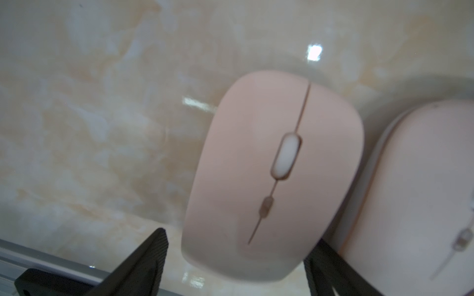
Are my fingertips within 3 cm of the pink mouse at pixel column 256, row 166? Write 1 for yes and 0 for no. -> 0
